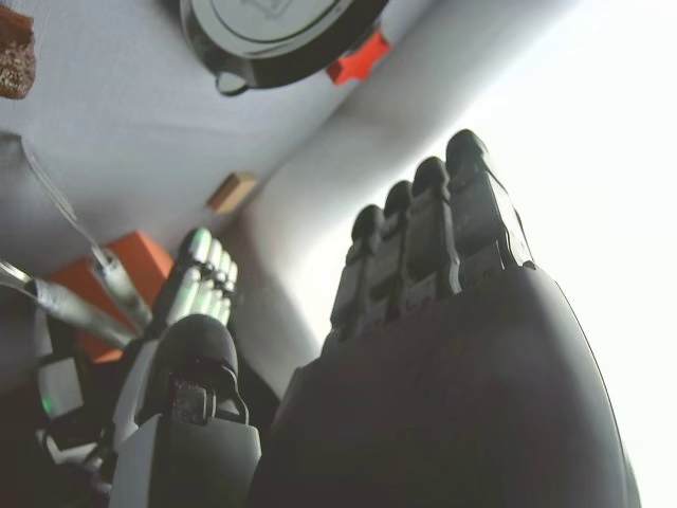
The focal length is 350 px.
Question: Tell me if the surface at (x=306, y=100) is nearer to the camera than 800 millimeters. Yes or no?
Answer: yes

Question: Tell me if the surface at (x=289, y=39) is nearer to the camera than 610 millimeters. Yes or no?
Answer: yes

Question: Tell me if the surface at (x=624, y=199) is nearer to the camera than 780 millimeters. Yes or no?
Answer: yes

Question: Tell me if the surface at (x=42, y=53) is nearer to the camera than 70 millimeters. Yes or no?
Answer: no

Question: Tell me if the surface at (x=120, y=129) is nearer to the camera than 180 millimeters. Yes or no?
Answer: no

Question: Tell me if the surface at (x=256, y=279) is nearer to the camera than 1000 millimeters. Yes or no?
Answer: yes

